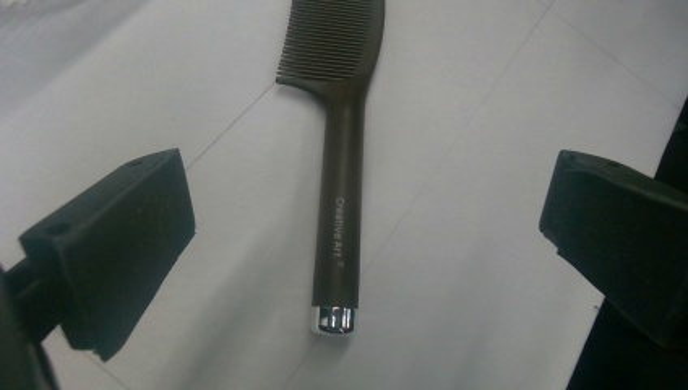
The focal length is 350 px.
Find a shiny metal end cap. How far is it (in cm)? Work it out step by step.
Location: (333, 319)
Opposite edges: (312, 320), (352, 320)
Apparent size = 352 - 312 = 40 px
Actual size ≈ 1.6 cm
Distance = focal length * actual size / apparent size = 350 * 1.6 / 40 = 14.0 cm
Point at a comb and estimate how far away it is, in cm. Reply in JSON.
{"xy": [333, 41], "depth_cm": 18.4}
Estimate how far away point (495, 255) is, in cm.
17.7
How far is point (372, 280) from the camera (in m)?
0.162
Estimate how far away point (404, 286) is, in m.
0.164
